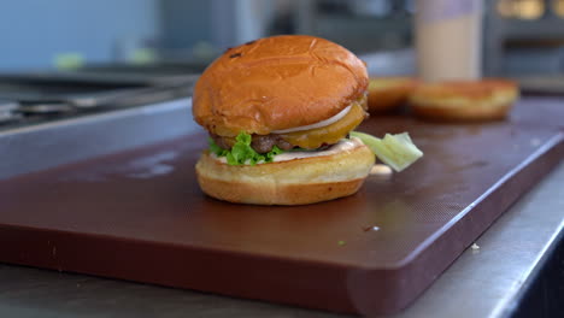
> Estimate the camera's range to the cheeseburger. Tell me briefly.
About 59.9 centimetres.
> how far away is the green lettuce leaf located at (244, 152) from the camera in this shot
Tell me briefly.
I'd estimate 60.6 centimetres.
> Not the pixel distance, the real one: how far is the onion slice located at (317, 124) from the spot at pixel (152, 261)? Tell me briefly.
Around 14.2 centimetres, point to point.
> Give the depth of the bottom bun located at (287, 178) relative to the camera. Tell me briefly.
Around 60.3 centimetres.
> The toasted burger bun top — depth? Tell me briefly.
Depth: 60.3 centimetres.
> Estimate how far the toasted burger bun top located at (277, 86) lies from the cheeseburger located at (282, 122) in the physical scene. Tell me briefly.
It's about 2.2 centimetres.
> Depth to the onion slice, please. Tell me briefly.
Somewhere near 61.0 centimetres.
